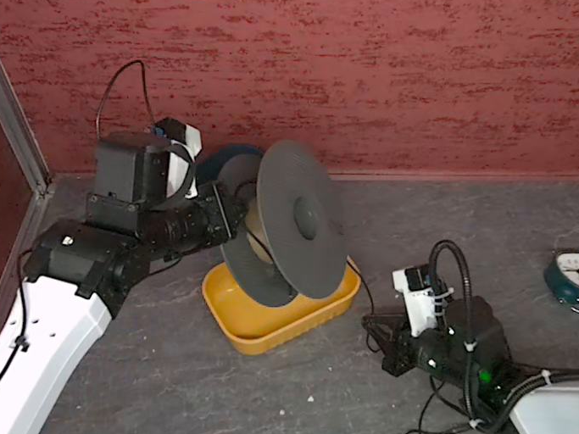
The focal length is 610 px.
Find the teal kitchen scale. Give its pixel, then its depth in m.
(575, 277), 1.044 m
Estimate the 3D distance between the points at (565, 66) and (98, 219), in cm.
85.8
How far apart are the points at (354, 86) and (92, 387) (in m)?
0.667
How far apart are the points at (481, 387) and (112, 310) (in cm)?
45.4
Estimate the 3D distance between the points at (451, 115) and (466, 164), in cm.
13.7
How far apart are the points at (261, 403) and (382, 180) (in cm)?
53.3
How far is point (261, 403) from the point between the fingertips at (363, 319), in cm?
20.6
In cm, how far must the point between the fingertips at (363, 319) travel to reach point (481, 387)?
21.9
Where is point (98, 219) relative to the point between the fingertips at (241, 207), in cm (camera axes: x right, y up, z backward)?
-10.8, -2.0, 19.7
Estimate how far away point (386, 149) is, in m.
1.218
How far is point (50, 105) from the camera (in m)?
1.139
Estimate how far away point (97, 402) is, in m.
0.940
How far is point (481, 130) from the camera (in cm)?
117.8
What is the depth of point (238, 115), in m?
1.154
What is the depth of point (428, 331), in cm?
83.0
